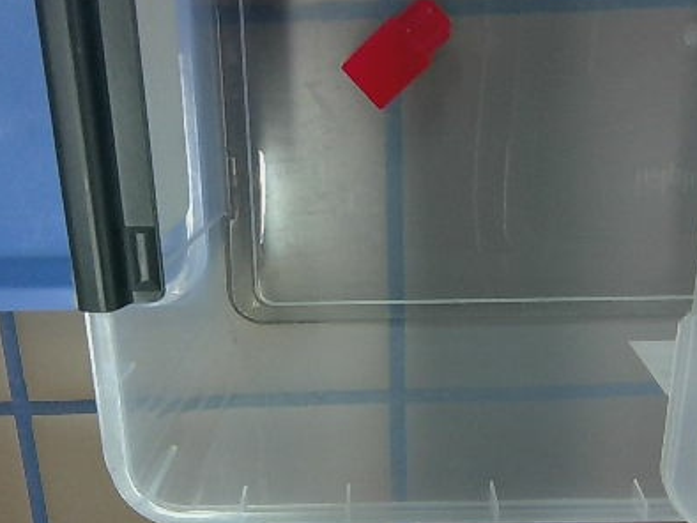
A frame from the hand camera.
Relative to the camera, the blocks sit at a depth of 41.2 cm.
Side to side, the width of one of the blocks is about 3.2 cm.
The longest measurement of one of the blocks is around 5.8 cm.
